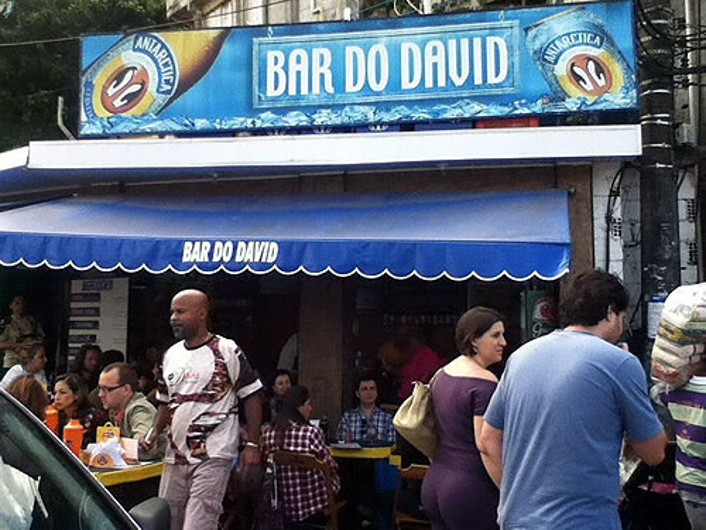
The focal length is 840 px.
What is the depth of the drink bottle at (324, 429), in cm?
754.7
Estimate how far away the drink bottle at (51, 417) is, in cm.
598.4
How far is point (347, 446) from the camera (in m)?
6.668
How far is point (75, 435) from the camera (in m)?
5.359
